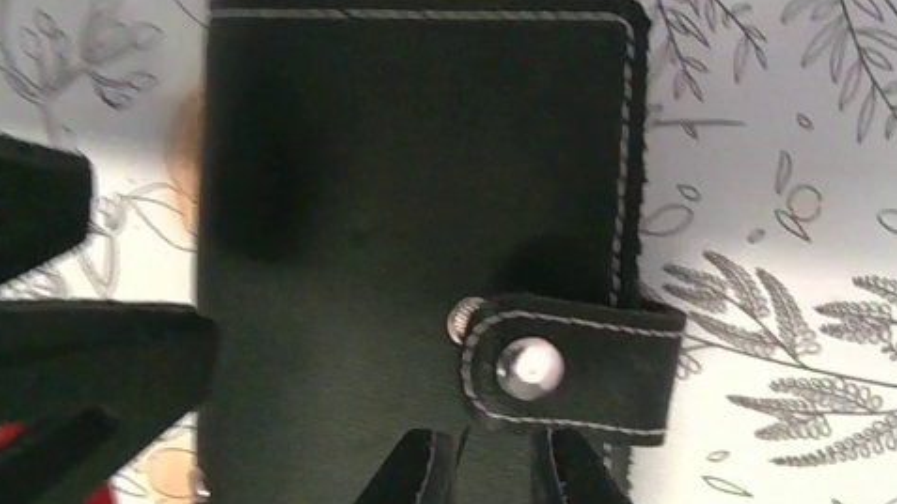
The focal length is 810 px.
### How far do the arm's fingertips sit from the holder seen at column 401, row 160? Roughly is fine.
Roughly 0.05 m.

